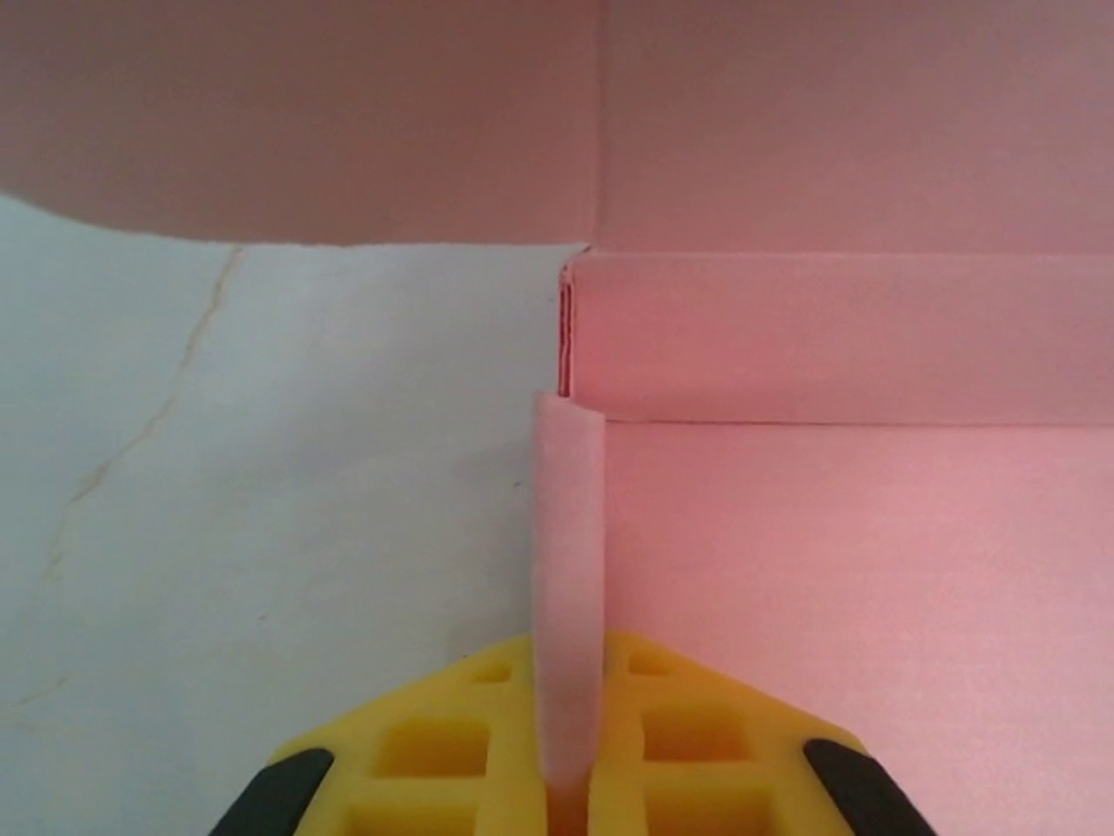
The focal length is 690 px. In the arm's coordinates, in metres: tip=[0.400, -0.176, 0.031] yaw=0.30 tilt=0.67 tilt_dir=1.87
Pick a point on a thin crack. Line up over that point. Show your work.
Thin crack: pixel (98, 474)
Spot straight below the gripper: (569, 660)
Offset right in the picture ≈ -0.078 m
Offset up in the picture ≈ 0.029 m
Picture right, in the arm's axes = (cos(yaw), sin(yaw)) = (cos(0.30), sin(0.30)) = (0.955, 0.296)
Picture up, in the arm's axes = (-sin(yaw), cos(yaw)) = (-0.296, 0.955)
Move = offset right × picture right + offset up × picture up = -0.078 × (0.955, 0.296) + 0.029 × (-0.296, 0.955) = (-0.083, 0.005) m
New position = tip + move = (0.400, -0.176) + (-0.083, 0.005) = (0.317, -0.171) m
Length of the move = √((-0.083)² + 0.005²) = 0.083 m
Already lined up (within 0.02 m)? 0.083 ≥ 0.02, so no
